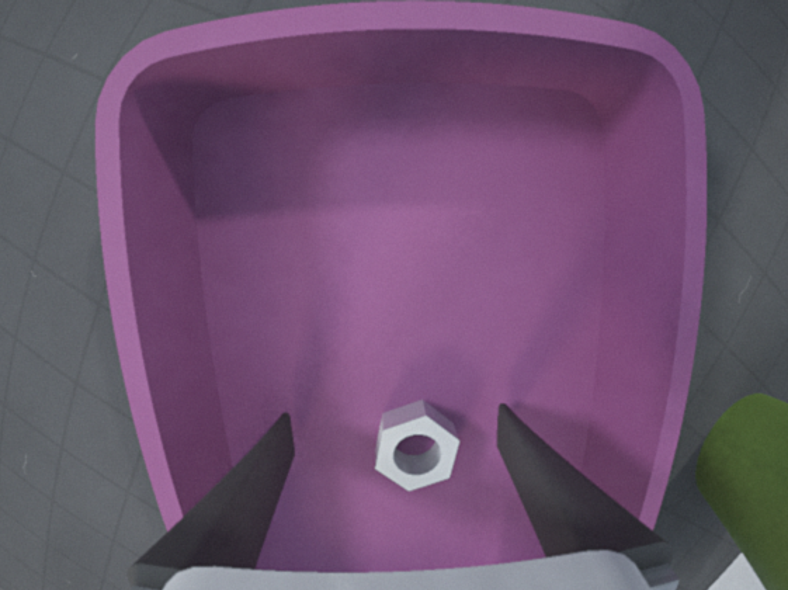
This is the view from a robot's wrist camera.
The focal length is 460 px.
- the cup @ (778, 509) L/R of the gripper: right
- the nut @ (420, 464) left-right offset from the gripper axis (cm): 0.9 to the right
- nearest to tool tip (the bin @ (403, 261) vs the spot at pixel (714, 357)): bin @ (403, 261)
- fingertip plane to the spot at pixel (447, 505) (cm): 0.7
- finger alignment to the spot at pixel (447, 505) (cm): 2.1 to the right and 3.7 down
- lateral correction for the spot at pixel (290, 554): left
